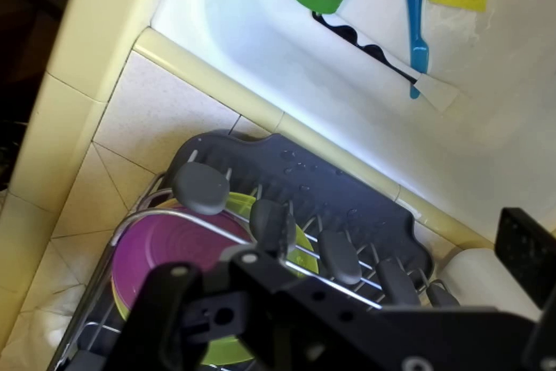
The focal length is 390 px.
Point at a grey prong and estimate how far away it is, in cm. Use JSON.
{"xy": [199, 189], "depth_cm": 27.1}
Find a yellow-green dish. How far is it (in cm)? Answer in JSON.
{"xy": [226, 350], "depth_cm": 39.9}
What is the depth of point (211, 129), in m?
0.38
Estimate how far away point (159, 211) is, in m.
0.28
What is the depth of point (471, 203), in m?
0.46
